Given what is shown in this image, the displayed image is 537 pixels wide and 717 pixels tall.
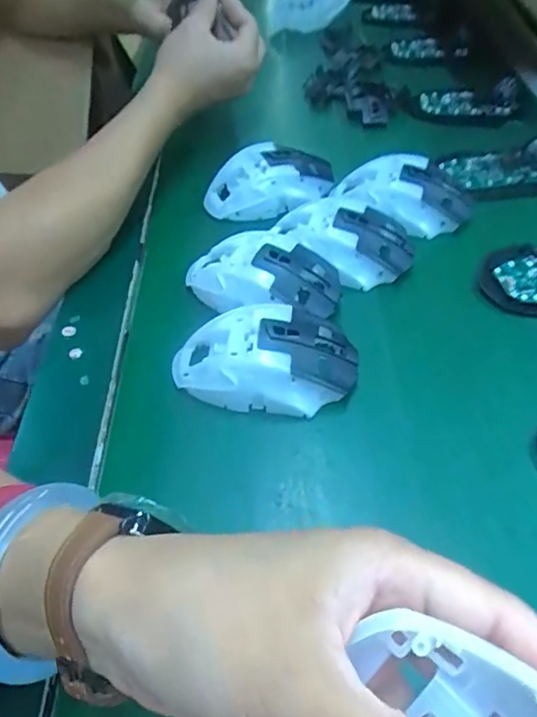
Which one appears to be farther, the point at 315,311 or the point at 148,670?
the point at 315,311

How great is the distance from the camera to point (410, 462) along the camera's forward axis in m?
0.320

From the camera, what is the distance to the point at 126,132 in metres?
0.425

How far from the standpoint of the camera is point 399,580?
15.4 cm

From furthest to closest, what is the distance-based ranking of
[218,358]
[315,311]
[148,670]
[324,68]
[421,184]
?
[324,68] → [421,184] → [315,311] → [218,358] → [148,670]

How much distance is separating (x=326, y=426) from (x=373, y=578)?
18.1 centimetres

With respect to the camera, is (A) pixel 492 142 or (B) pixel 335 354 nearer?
(B) pixel 335 354

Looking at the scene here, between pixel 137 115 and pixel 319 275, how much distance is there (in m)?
0.209

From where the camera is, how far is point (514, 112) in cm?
54.9

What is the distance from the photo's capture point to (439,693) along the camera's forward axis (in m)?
0.145

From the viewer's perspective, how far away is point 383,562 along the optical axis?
15.5 centimetres

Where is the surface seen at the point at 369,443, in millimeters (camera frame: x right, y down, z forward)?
(61, 51, 327)

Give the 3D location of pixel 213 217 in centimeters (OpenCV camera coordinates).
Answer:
(-4.8, -12.2, 46.3)

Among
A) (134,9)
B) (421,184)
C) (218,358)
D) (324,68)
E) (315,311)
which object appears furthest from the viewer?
(324,68)

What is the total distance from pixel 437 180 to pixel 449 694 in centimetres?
39.1

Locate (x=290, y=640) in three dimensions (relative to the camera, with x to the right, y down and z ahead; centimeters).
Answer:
(0.5, 6.9, 13.2)

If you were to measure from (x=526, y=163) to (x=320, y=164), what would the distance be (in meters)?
0.182

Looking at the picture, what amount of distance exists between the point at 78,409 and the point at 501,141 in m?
0.494

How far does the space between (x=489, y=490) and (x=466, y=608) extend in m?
0.171

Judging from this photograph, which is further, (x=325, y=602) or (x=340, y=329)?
(x=340, y=329)

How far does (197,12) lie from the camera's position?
0.487m

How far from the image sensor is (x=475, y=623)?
5.87 inches

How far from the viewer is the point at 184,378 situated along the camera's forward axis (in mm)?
343
